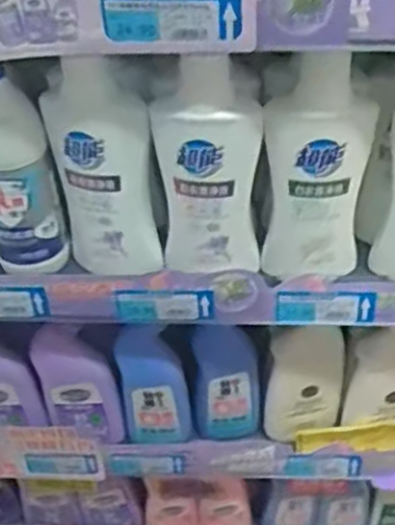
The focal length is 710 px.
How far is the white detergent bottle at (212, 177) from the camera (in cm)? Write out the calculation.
Edge pixels: (205, 54), (205, 274)
Physical size ≈ 20.2 cm
Size in pixels = 274 - 54 = 220 px
Depth = focal length * physical size / size in pixels = 710 * 20.2 / 220 = 65.2 cm
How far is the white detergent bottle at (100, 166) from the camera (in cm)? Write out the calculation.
Edge pixels: (81, 56), (131, 276)
Physical size ≈ 21.0 cm
Size in pixels = sqrt((131 - 81)^2 + (276 - 56)^2) = 226 px
Depth = focal length * physical size / size in pixels = 710 * 21.0 / 226 = 66.0 cm
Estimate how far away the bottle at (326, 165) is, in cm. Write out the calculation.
Edge pixels: (323, 52), (319, 279)
Physical size ≈ 20.9 cm
Size in pixels = sqrt((323 - 319)^2 + (279 - 52)^2) = 227 px
Depth = focal length * physical size / size in pixels = 710 * 20.9 / 227 = 65.4 cm
